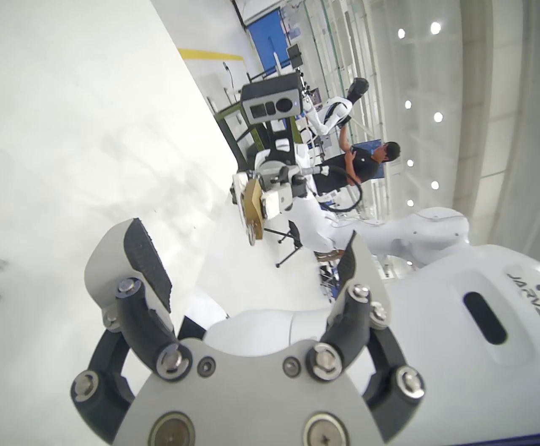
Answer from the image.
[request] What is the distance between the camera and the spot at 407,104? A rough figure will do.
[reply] 444 cm
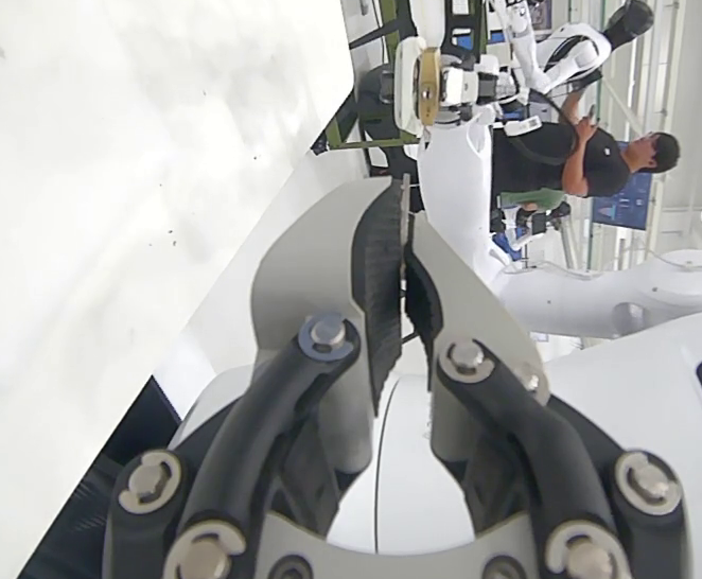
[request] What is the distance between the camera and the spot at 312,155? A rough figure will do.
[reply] 225 cm
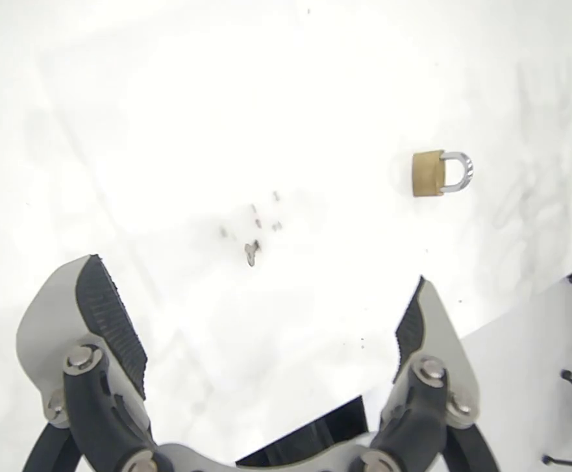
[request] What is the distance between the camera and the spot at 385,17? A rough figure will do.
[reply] 31 cm
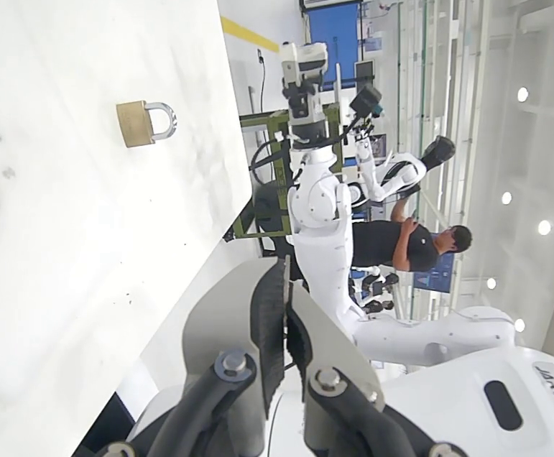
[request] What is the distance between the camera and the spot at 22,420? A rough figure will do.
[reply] 24 cm
